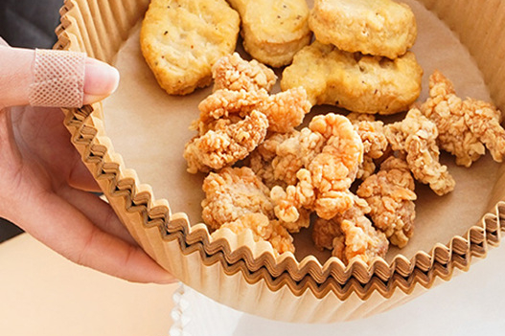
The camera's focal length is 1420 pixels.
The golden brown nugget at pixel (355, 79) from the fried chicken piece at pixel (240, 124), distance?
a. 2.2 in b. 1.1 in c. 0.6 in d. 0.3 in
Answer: a. 2.2 in
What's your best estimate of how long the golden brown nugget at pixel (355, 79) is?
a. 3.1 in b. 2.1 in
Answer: b. 2.1 in
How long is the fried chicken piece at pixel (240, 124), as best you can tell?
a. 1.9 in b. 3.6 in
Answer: a. 1.9 in
